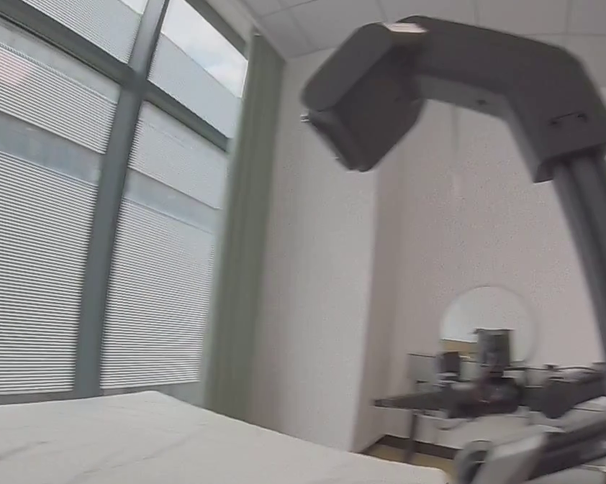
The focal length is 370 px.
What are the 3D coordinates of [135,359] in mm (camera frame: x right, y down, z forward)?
(-857, 589, 1717)

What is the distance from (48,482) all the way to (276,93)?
2797 millimetres

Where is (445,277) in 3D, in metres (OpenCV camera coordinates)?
(1.063, 0.242, 2.699)

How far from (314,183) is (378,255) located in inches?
25.35

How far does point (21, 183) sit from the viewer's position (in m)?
1.33

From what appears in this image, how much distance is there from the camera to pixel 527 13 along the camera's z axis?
211.5 centimetres

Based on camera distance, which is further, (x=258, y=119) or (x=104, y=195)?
(x=258, y=119)

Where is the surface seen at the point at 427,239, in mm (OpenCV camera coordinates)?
(947, -39, 2823)

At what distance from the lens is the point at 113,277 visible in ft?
5.34

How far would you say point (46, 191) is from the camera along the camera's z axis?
1.44 metres

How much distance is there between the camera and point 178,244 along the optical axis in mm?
2065

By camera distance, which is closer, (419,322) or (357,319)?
(357,319)

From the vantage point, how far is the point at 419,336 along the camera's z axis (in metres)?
2.65

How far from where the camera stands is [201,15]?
92.83 inches

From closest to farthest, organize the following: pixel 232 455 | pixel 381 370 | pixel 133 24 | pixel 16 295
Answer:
pixel 232 455, pixel 16 295, pixel 133 24, pixel 381 370

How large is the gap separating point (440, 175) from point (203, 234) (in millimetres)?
1873

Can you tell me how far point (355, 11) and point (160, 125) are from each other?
60.55 inches

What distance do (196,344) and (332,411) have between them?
3.056 ft

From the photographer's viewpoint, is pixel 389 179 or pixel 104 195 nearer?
pixel 104 195

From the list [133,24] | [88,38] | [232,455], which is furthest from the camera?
[133,24]

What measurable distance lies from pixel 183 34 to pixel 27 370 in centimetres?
215.5

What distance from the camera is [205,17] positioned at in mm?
2384

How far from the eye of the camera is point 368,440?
2300 mm
